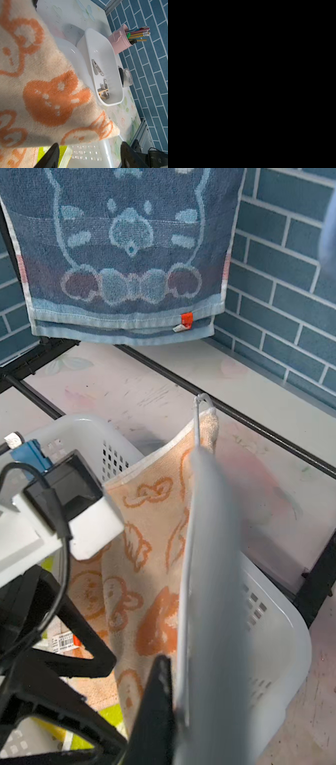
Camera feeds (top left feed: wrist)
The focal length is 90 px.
To be aimed dead at the white tray @ (112, 61), I should move in my camera view up.
The lateral offset of the pencil cup @ (118, 40) from the gripper fingertips is 12 cm to the right.
The horizontal offset in the image from the tool tip to the white tray @ (112, 61) is 9 cm to the right.
The approach-axis offset between the TCP and the pencil cup @ (118, 40) is 39 cm.
From the lens, the white tray @ (112, 61) is about 38 cm away.
